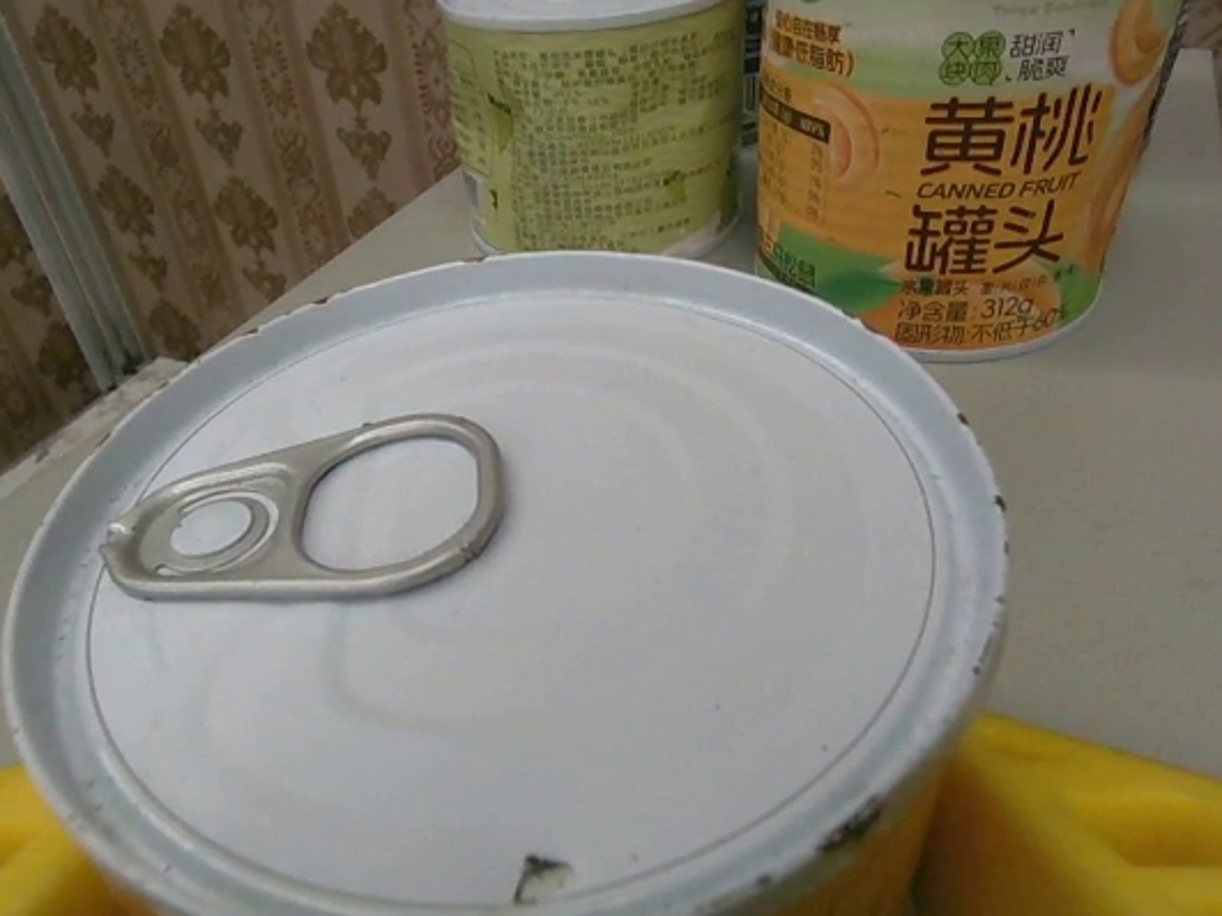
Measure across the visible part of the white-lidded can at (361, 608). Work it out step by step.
Actual size ≈ 7.1 cm
Edge pixels: (10, 607), (1002, 612)
Size in pixels = √((1002 - 10)² + (612 - 607)²) = 992 px
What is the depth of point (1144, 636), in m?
0.124
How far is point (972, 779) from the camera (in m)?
0.073
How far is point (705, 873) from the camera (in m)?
0.050
